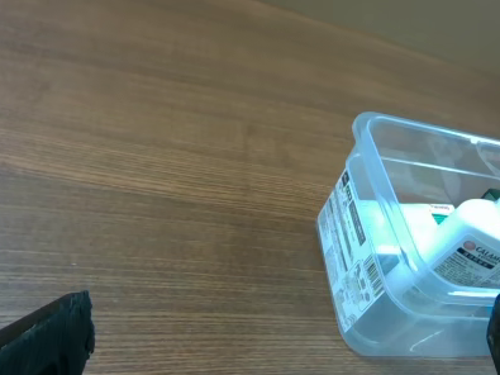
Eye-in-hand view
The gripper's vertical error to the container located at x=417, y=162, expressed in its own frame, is 57 mm down.
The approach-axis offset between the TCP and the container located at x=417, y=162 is 204 mm.
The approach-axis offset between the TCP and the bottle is 114 mm.
